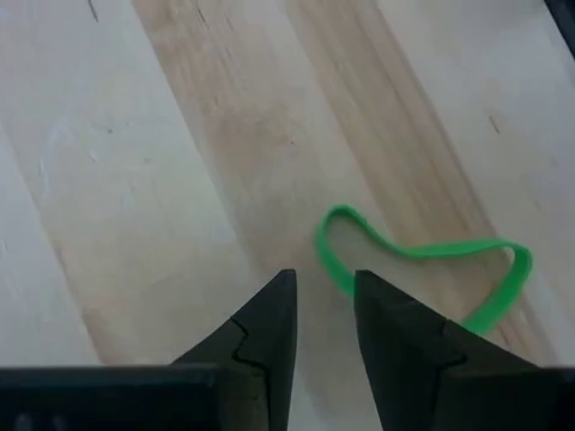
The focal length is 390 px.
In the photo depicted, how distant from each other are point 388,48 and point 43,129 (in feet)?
0.357

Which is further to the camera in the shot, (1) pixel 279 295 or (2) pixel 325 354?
(2) pixel 325 354

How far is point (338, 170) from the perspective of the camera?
0.395ft

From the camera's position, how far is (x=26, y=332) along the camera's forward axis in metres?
0.100

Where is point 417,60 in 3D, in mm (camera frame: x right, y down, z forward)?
(44, -53, 131)

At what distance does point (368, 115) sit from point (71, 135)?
89mm

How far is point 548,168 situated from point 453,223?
0.141ft

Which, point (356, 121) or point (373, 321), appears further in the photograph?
point (356, 121)

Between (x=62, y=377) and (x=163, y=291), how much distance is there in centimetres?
7.4

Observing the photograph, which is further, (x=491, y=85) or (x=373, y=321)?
(x=491, y=85)

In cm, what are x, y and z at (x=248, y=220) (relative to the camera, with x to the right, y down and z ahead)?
(-1.1, 0.2, 11.3)

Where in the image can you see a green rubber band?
(421, 253)

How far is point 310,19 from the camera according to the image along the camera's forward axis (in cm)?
12.6

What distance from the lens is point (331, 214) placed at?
0.385ft

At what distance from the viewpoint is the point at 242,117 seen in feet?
0.387

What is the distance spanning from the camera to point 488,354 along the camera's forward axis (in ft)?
0.199

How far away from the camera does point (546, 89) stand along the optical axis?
0.452ft

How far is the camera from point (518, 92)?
13.6cm
